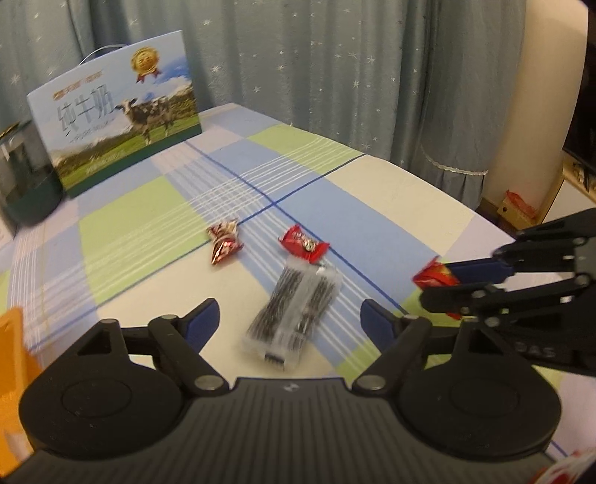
* **the point at column 515, row 306 depth estimate:** 101 mm.
* **measured depth of the point at column 402, row 225:** 273 mm.
* **the point at column 188, row 123 z distance from camera:** 445 mm.
